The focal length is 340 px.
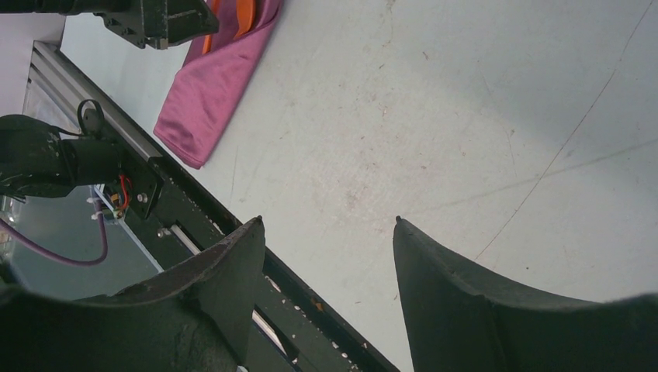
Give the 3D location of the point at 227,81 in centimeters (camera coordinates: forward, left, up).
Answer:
(34.5, 10.8, 10.8)

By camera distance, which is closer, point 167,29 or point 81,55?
point 167,29

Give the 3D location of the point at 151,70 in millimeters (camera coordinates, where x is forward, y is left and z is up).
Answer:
(435, 236, 152)

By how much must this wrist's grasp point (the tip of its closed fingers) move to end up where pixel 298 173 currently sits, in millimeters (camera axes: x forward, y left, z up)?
(189, 32, 30)

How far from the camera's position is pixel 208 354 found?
8.1 cm

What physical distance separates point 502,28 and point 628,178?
0.431 ft

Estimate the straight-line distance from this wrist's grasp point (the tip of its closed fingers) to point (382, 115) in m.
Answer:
0.166

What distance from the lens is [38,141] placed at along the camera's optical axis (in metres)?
0.375

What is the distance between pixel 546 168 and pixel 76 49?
2.153ft

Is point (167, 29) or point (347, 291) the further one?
point (347, 291)

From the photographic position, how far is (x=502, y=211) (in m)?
0.251

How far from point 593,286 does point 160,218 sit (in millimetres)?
472

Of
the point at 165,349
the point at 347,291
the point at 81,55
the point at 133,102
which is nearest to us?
the point at 165,349

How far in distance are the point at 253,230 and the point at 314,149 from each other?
20.5cm

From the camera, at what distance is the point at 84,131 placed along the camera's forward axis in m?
0.501

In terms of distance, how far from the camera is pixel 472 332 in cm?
6.8

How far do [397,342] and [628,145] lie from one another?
0.760 feet

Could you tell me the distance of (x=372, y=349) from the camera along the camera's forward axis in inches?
12.61

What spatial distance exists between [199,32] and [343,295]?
0.939ft

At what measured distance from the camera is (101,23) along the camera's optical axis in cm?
48.1

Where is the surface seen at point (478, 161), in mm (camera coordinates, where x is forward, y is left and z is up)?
(256, -112, 19)

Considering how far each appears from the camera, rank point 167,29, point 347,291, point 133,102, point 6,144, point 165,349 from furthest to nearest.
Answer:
1. point 133,102
2. point 6,144
3. point 347,291
4. point 167,29
5. point 165,349

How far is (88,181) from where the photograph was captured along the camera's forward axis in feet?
1.439

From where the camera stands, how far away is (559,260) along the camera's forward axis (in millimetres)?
236

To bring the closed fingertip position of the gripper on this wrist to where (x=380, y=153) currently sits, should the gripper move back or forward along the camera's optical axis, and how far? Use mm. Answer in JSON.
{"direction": "forward", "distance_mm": 144}

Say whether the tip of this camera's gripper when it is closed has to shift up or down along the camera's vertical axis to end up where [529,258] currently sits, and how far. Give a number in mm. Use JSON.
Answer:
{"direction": "down", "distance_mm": 37}

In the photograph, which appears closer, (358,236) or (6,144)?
(358,236)
